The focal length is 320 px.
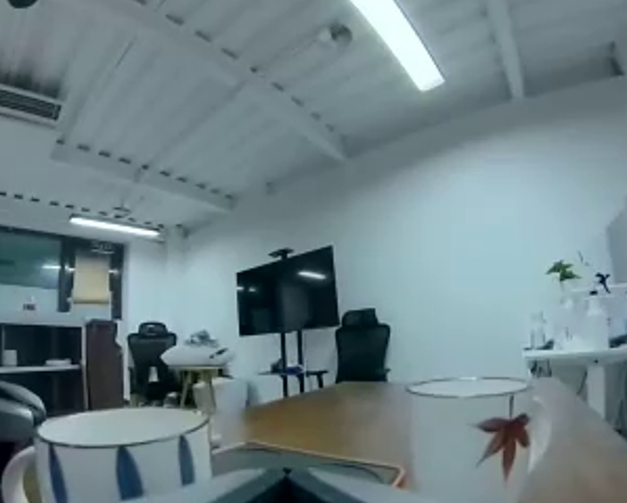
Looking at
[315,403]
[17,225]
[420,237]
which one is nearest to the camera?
[315,403]

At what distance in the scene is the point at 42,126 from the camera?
203.2 cm

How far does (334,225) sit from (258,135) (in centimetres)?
121.5

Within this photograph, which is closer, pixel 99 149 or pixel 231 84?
pixel 231 84

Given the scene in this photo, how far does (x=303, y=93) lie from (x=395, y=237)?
5.022 feet

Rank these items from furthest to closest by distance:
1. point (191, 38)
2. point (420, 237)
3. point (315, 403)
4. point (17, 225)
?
1. point (17, 225)
2. point (420, 237)
3. point (191, 38)
4. point (315, 403)

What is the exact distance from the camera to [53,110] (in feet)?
6.699

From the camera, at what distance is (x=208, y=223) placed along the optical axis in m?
4.673

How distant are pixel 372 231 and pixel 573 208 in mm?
1719

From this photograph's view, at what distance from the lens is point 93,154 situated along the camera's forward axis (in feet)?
9.910

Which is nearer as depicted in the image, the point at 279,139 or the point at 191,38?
the point at 191,38

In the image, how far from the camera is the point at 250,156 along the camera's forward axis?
357.6 cm

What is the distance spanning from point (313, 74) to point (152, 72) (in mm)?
1291

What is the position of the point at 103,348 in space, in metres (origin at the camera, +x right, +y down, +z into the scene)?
(-1.318, 0.570, 1.670)

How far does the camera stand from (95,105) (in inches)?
95.54

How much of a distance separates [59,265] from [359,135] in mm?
4481

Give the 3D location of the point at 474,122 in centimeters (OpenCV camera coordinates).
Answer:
(145.4, -120.4, 273.3)

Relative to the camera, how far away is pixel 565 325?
119.6 cm

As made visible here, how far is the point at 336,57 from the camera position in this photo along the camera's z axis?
7.909 feet

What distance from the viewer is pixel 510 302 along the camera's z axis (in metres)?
2.241

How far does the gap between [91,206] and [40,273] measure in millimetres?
1242

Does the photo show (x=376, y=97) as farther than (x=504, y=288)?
Yes

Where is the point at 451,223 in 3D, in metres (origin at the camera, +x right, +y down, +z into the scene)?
(1.181, -0.266, 2.661)
